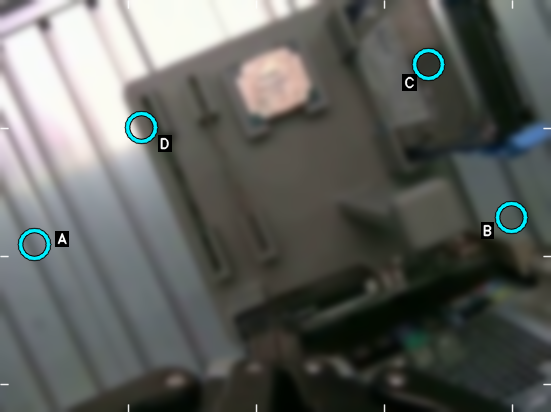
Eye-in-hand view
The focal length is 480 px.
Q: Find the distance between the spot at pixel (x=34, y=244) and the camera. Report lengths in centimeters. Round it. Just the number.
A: 36
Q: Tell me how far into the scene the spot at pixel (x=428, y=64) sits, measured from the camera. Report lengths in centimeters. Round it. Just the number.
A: 24
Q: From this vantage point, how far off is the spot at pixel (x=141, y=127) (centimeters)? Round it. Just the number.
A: 35
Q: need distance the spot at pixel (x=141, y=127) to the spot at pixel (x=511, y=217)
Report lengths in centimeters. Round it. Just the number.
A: 30
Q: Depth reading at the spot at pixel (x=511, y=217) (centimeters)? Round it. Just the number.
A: 39
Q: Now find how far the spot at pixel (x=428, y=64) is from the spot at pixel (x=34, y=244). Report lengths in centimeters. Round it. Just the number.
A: 30
